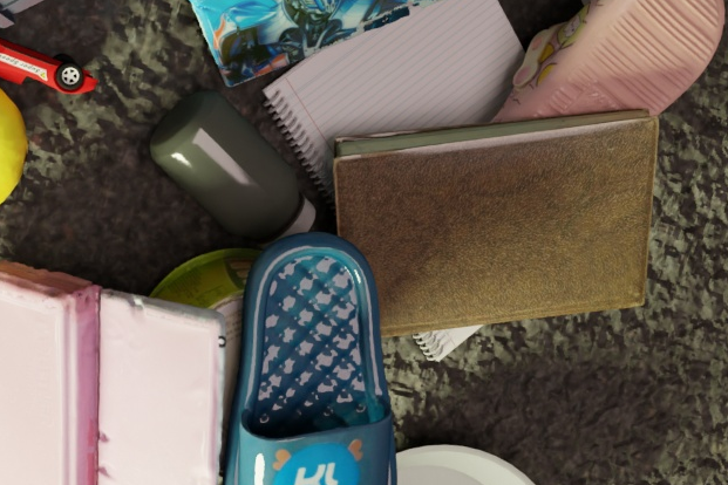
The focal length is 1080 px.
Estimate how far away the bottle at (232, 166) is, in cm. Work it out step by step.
Edge pixels: (176, 103), (308, 231)
Real size ≈ 11.6 cm
Apparent size = √((308 − 176)² + (231 − 103)²) = 184 px
Distance = focal length × real size ÷ apparent size = 1080 × 11.6 ÷ 184 = 68.1 cm
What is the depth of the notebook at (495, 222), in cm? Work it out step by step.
Edge pixels: (337, 233), (652, 200)
Real size ≈ 21.2 cm
Apparent size = √((652 − 337)² + (233 − 200)²) = 317 px
Distance = focal length × real size ÷ apparent size = 1080 × 21.2 ÷ 317 = 72.2 cm
